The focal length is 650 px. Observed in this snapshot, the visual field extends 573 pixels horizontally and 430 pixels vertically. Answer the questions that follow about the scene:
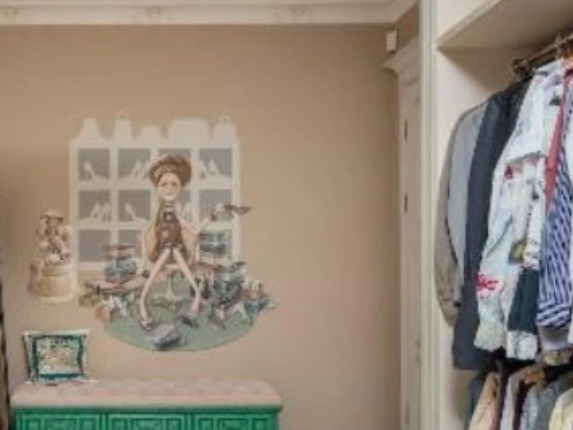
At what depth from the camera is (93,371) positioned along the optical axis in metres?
3.52

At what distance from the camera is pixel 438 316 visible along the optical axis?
2322 millimetres

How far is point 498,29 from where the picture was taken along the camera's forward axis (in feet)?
7.47

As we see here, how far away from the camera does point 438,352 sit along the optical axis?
2.31m

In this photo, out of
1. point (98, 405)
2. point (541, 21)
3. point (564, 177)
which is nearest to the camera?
point (564, 177)

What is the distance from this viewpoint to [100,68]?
368 cm

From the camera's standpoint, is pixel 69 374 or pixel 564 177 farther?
pixel 69 374

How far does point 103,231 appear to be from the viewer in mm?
3607

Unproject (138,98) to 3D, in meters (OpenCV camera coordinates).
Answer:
(-0.86, -0.66, 3.72)

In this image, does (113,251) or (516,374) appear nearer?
(516,374)

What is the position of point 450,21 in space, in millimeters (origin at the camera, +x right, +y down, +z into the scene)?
(488, -614, 2392)

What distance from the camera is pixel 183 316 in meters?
3.68

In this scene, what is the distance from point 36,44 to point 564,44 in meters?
2.66

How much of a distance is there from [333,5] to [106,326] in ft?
7.29

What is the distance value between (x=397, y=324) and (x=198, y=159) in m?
1.48

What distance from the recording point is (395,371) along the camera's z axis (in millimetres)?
3956

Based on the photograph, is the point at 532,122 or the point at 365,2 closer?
the point at 532,122

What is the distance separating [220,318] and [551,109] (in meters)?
2.24

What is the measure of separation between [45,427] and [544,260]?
2381mm

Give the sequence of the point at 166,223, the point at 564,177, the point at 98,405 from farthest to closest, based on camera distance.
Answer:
the point at 166,223 > the point at 98,405 > the point at 564,177

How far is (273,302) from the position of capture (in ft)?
12.5

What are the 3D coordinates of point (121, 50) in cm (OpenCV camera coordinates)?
(-96, -94, 372)

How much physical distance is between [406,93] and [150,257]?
1678mm
